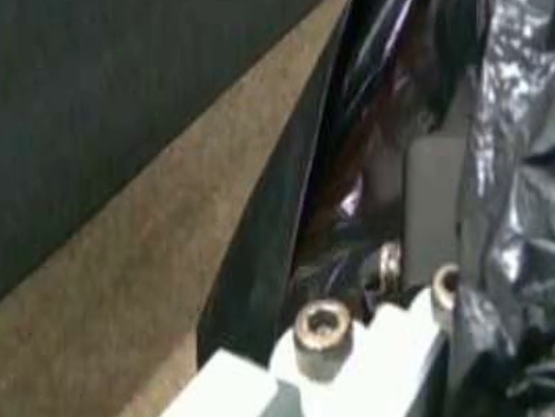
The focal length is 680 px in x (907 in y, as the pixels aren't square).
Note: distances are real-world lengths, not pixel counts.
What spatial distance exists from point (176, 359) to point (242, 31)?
0.692ft

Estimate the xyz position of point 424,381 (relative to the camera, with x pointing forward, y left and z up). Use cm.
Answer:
(8.0, -1.7, -1.5)

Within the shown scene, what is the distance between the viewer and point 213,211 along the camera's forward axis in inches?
22.16

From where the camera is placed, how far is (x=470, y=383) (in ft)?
0.25

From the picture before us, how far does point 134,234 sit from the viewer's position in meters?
0.56

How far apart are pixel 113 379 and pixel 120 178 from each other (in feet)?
0.59

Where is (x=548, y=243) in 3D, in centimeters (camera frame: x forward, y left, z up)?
(7.2, -3.0, -0.3)

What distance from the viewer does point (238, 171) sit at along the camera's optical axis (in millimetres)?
580

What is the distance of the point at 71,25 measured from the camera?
0.978ft

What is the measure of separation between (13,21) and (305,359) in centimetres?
22.6

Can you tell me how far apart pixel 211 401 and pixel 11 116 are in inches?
9.40

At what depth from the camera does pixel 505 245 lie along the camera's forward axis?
0.07 metres

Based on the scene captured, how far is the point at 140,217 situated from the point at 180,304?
0.220ft

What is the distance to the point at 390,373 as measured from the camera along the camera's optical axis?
0.08 meters

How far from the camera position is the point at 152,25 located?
1.080ft

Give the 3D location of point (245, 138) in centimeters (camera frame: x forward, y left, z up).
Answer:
(59.3, 2.5, 4.5)

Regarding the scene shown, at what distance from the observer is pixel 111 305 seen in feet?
1.74
